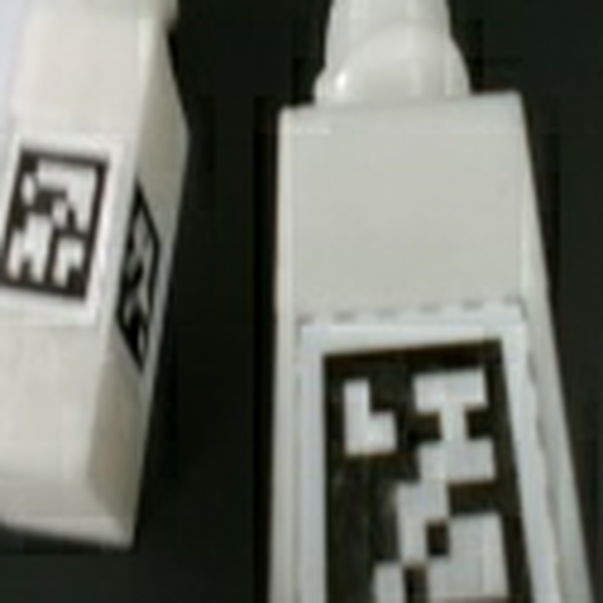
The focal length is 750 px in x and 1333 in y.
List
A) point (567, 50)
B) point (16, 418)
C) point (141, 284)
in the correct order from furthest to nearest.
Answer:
point (567, 50) > point (141, 284) > point (16, 418)

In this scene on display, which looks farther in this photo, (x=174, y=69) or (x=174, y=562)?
(x=174, y=69)

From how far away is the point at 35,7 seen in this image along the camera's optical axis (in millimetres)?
176

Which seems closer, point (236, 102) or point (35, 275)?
point (35, 275)

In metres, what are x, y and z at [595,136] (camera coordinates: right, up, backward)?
(0.076, 0.024, -0.189)

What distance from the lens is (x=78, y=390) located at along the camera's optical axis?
15.2 centimetres

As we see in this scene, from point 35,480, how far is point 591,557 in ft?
0.381

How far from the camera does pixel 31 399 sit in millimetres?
152

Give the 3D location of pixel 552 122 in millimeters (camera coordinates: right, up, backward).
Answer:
(65, 26, -191)

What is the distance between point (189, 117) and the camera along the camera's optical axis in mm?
202

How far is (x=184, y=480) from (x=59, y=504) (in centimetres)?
2.8

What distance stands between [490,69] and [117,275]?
101 millimetres

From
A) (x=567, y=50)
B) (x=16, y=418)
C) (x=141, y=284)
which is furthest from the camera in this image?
(x=567, y=50)

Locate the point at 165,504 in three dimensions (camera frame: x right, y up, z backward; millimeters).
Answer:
(-31, -26, -175)

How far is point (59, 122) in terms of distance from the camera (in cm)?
16.8

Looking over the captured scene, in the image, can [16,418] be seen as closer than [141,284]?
Yes

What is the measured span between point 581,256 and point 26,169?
127mm

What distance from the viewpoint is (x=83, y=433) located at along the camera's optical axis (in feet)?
0.491

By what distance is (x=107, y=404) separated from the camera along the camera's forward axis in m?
0.157

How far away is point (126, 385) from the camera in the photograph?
0.167 meters

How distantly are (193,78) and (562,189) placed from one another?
3.84 inches

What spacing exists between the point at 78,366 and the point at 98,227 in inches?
0.70

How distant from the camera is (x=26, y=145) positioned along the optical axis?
168 mm
